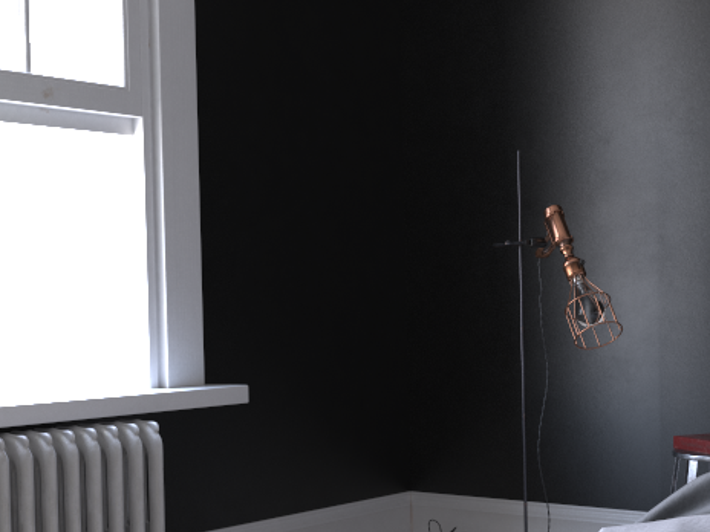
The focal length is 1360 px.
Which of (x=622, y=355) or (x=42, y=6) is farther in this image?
(x=622, y=355)

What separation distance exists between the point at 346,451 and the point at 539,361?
3.08 ft

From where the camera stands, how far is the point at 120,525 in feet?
14.8

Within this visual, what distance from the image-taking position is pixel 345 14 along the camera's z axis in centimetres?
605

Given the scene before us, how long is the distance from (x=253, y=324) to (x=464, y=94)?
1.46 metres

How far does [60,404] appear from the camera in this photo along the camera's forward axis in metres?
4.47

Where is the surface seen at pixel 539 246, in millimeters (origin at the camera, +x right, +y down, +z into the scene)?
(680, -71, 4980)

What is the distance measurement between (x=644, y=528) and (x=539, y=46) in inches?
128

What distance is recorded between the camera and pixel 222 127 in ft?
18.0

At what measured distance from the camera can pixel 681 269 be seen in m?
5.38

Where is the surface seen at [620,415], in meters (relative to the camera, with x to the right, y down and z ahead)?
(1.10, 0.62, 5.55)

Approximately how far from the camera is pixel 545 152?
19.1 ft

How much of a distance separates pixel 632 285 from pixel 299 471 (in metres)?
1.60

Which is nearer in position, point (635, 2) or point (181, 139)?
point (181, 139)

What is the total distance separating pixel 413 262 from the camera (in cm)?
628

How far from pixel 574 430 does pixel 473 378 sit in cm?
57

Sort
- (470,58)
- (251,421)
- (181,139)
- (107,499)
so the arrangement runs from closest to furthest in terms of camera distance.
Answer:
(107,499) < (181,139) < (251,421) < (470,58)

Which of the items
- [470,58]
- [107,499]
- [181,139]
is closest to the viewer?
[107,499]

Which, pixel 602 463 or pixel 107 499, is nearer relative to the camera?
pixel 107 499

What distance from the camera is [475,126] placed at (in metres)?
6.06

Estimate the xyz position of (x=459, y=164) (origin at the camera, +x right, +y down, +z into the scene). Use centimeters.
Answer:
(47, -46, 611)

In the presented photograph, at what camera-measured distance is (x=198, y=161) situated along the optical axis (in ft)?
17.0

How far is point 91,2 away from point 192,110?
0.54m
